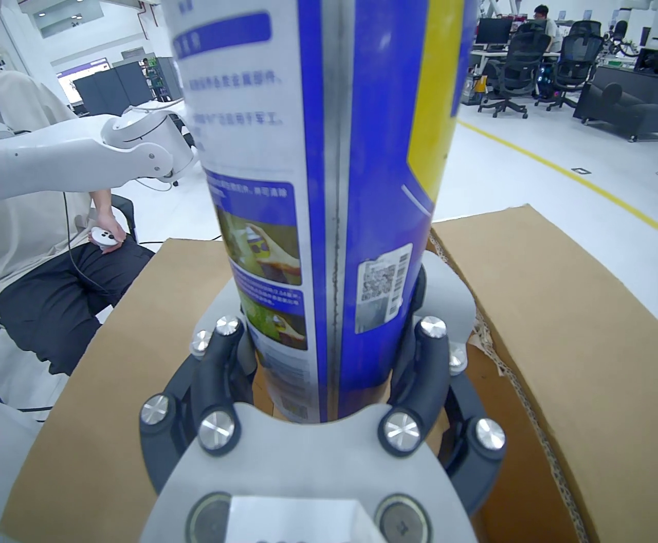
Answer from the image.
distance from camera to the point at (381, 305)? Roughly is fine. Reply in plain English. In this image, the depth of the point at (381, 305) is roughly 7 centimetres.
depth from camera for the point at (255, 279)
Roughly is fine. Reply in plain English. The point at (255, 279) sits 7 centimetres from the camera.
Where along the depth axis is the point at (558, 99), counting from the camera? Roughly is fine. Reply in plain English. The distance from the camera to the point at (558, 99) is 311 centimetres.
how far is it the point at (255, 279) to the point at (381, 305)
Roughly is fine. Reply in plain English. The distance from the point at (255, 279) to the point at (381, 305) is 4 centimetres.
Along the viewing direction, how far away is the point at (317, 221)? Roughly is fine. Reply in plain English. The camera is separated from the point at (317, 221) by 6 centimetres.
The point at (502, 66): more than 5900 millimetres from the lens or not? No
